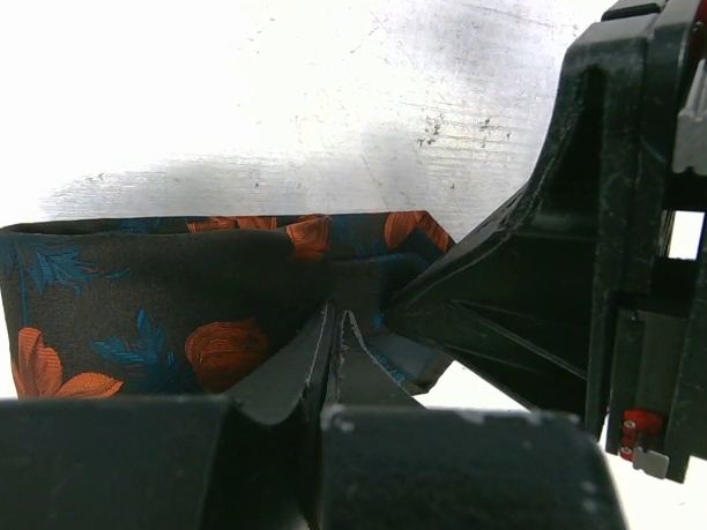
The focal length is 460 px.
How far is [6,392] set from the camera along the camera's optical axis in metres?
0.142

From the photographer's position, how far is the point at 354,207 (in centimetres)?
17.2

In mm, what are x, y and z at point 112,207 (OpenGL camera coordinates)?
(-76, 18, -143)

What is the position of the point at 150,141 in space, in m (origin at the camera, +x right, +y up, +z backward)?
(-0.064, 0.039, -0.143)

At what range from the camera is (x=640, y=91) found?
0.234 feet

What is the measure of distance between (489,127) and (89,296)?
156 mm

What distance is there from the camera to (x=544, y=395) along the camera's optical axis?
0.430 feet

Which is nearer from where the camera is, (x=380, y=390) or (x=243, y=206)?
(x=380, y=390)

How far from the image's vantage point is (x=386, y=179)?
174 millimetres

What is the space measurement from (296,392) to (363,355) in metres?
0.024

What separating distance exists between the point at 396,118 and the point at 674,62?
0.365 ft

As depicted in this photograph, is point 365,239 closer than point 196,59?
No

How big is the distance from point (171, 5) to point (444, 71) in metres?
0.098

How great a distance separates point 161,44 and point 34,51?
34 mm

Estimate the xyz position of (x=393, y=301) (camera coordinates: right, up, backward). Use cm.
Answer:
(1.5, -1.4, -16.8)

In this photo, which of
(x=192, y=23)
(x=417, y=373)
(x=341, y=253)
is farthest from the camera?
(x=417, y=373)

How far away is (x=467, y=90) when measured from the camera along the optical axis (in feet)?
0.588

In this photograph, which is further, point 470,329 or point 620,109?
point 470,329

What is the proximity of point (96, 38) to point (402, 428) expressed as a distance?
0.492ft

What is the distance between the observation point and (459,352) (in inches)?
6.05

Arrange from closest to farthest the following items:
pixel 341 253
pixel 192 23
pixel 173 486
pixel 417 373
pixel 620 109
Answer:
pixel 173 486 < pixel 620 109 < pixel 192 23 < pixel 341 253 < pixel 417 373

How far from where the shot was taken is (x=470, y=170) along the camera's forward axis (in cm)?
18.7

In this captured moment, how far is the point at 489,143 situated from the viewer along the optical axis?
0.615 ft
